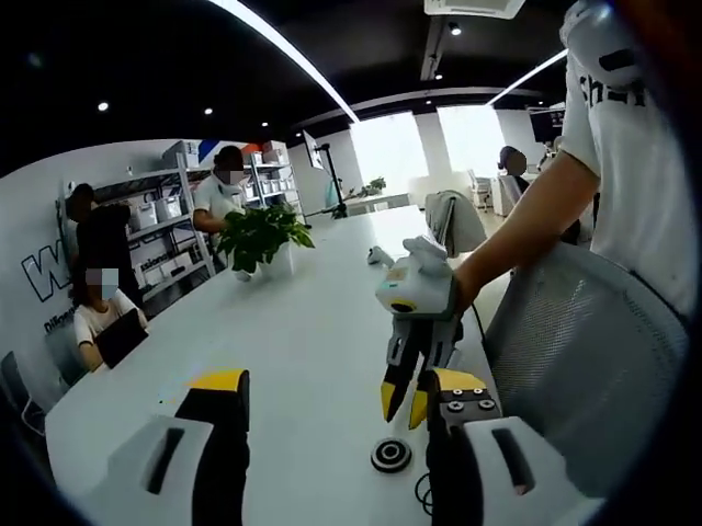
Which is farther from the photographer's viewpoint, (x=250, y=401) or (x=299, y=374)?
(x=299, y=374)

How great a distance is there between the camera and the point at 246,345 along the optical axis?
475 millimetres

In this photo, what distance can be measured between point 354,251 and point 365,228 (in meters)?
0.444

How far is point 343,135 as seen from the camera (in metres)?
5.255

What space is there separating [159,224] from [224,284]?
1.471 meters

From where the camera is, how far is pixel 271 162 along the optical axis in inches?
159.82

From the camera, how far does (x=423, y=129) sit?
4816 mm

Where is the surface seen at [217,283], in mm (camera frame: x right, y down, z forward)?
(-645, 86, 1034)

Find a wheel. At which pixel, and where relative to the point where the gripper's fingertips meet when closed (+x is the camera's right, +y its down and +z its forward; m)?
(389, 454), offset (0.042, 0.139, 0.064)

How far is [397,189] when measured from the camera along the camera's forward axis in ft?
17.744

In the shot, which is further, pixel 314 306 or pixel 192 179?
pixel 192 179

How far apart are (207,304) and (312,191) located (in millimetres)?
5250

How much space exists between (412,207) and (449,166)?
431.5cm

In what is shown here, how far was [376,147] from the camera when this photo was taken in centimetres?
518.8

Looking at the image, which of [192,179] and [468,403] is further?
[192,179]

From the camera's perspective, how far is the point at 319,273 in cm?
82.0

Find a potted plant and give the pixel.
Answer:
(255, 236)

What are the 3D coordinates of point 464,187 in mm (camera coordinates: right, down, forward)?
(3007, -1990, 5102)

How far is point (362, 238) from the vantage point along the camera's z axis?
116.1 centimetres
